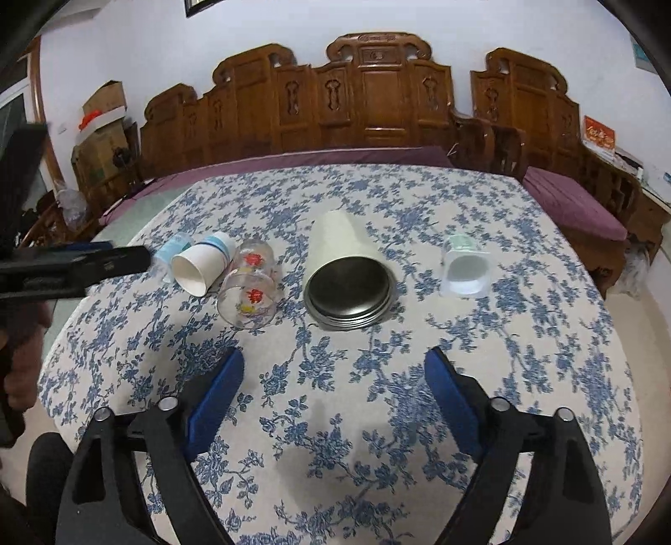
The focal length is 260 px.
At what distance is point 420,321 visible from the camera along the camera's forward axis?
10.50 inches

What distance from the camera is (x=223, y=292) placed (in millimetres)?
256

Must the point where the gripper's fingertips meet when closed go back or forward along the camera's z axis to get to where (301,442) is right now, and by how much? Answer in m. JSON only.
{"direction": "forward", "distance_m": 0.059}

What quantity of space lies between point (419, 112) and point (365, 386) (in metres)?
1.257

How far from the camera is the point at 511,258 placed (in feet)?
1.052

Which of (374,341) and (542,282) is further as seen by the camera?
(542,282)

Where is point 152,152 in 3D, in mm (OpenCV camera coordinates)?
(-1353, -963, 1384)

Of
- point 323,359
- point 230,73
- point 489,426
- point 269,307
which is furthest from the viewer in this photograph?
point 230,73

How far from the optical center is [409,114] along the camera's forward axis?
1.017 metres

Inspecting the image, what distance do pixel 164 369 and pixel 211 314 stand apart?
9.6 centimetres

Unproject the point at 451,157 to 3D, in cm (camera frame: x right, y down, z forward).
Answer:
(50.9, -54.5, 94.5)

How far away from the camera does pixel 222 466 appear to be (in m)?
0.171

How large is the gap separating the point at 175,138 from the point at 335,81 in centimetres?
112.5

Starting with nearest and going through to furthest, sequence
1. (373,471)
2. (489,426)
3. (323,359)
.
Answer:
(489,426)
(373,471)
(323,359)

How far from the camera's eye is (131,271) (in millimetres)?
132

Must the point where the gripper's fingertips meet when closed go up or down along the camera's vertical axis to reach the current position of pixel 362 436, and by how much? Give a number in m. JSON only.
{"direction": "down", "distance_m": 0.092}

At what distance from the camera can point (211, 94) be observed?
3.686 feet

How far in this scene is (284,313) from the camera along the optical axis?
29.7 centimetres

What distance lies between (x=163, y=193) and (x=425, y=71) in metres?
1.274

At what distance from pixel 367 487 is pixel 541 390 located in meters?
0.192

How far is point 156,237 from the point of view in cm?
48.9

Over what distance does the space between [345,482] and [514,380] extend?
0.603 feet

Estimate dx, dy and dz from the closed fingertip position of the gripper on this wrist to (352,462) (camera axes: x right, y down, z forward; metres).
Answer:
(0.014, 0.109, 0.043)

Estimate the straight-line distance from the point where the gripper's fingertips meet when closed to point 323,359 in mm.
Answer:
125

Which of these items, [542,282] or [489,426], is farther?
[542,282]

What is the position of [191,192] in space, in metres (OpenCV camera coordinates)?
(-0.436, -0.276, 0.671)
